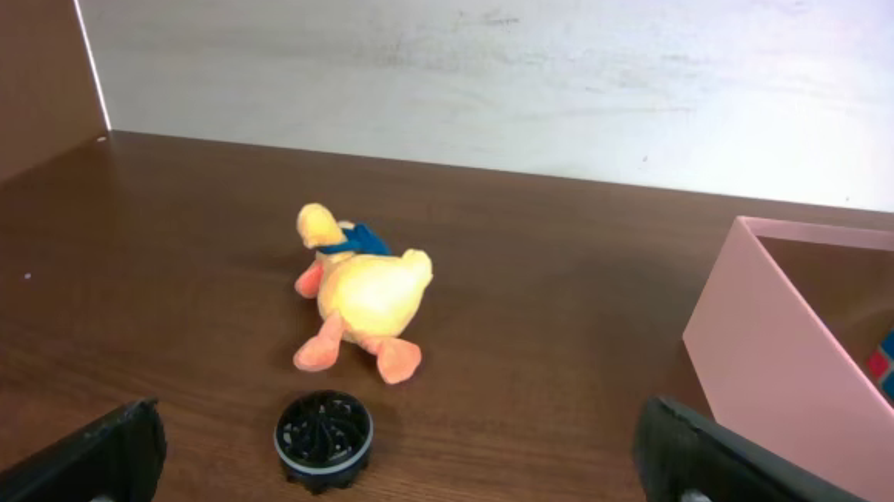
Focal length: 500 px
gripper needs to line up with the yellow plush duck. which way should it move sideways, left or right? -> left
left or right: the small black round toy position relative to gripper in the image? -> left
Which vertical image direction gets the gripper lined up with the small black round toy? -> down
